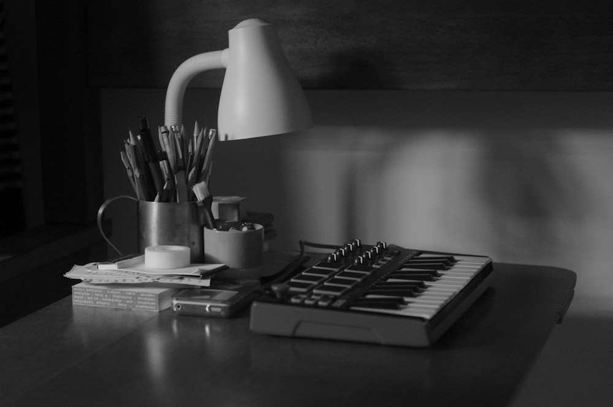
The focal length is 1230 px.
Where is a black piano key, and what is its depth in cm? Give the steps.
Position in the image: (400, 284)
Endpoints: (373, 285), (425, 284)
Apparent size = sqrt((425 - 373)^2 + (285 - 284)^2) = 52 px
Physical size ≈ 5.9 cm
Depth = focal length * physical size / apparent size = 1230 * 5.9 / 52 = 139.6 cm
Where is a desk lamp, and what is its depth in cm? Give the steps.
Position in the image: (246, 86)
Endpoints: (173, 73), (305, 98)
Apparent size = sqrt((305 - 173)^2 + (98 - 73)^2) = 134 px
Physical size ≈ 17.1 cm
Depth = focal length * physical size / apparent size = 1230 * 17.1 / 134 = 157.0 cm
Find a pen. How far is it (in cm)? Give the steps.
Position in the image: (150, 153)
Endpoints: (140, 116), (160, 192)
Apparent size = sqrt((160 - 140)^2 + (192 - 116)^2) = 79 px
Physical size ≈ 9.9 cm
Depth = focal length * physical size / apparent size = 1230 * 9.9 / 79 = 154.1 cm
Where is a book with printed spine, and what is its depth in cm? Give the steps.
Position in the image: (124, 296)
Endpoints: (72, 295), (184, 287)
Apparent size = sqrt((184 - 72)^2 + (295 - 287)^2) = 112 px
Physical size ≈ 13.2 cm
Depth = focal length * physical size / apparent size = 1230 * 13.2 / 112 = 145.0 cm
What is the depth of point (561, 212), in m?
1.837
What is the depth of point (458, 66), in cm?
170.5
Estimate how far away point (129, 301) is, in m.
1.437
